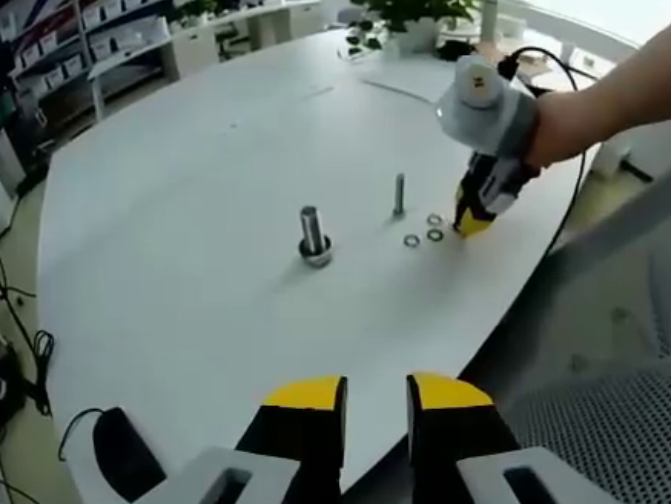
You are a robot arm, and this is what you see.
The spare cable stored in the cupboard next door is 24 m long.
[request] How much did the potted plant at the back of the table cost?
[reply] The photo can't tell me what the plant cost.
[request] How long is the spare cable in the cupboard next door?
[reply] The spare cable is 24 m long.
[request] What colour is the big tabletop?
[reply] The tabletop is white.
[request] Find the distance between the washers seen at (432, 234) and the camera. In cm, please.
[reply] 37.2
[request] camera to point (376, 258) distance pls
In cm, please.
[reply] 35.7
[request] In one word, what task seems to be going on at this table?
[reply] Assembly
